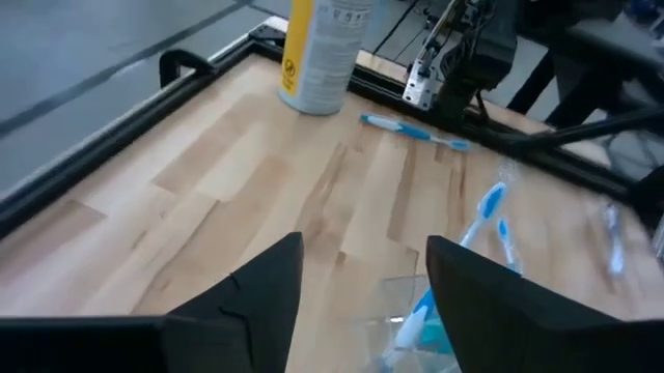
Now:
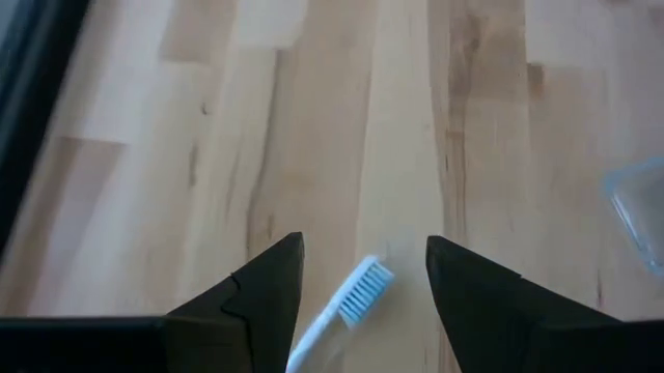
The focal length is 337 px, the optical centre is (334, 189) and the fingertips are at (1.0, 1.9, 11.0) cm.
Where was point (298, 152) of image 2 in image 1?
[202, 252]
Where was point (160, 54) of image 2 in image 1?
[152, 181]
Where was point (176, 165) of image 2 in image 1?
[129, 236]
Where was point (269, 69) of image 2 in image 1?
[207, 208]
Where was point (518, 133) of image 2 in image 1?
[321, 281]
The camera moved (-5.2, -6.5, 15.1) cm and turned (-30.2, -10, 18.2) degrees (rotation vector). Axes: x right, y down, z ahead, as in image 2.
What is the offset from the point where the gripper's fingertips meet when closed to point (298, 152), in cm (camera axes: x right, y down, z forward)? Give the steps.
In image 1: (202, 252)
Lens distortion: small
With the camera's turn undone = (202, 252) rotated by (30.2, 10, -18.2) degrees = (262, 102)
Disparity in y = 102 − 152 = -50 px
Pixels from centre = 102 − 189 = -87 px
Depth = (focal length × move down − pixels from centre × move ahead) ÷ disparity = (337 × (-6.5) − (-87) × 15.1) ÷ (-50) = (-2190.5 − (-1313.7)) ÷ (-50) = -876.8 ÷ (-50) = 17.5 cm
Right of the camera = (x − centre x) × depth ÷ focal length = (298 − 334) × 17.5 ÷ 337 = -1.9 cm
Down from the camera = (y − centre y) × depth ÷ focal length = (152 − 189) × 17.5 ÷ 337 = -1.9 cm
Offset = (right, down, depth) − fingertips = (-1.9, -1.9, 17.5) − (1.0, 1.9, 11.0) = (-2.9, -3.8, 6.5) cm
Between the fingers? no
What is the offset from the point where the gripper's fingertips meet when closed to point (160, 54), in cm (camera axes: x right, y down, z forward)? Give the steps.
In image 1: (152, 181)
Lens distortion: small
With the camera's turn undone = (152, 181) rotated by (30.2, 10, -18.2) degrees = (184, 50)
Disparity in x = 184 − 160 = 24 px
Pixels from centre = 184 − 334 = -150 px
Depth = (focal length × move right − pixels from centre × move ahead) ÷ disparity = (337 × (-5.2) − (-150) × 15.1) ÷ 24 = (-1752.4 − (-2265)) ÷ 24 = 512.6 ÷ 24 = 21.4 cm
Right of the camera ≈ -11.2 cm
Down from the camera ≈ -8.7 cm
Offset = (right, down, depth) − fingertips = (-11.2, -8.7, 21.4) − (1.0, 1.9, 11.0) = (-12.2, -10.6, 10.4) cm
Between the fingers? no
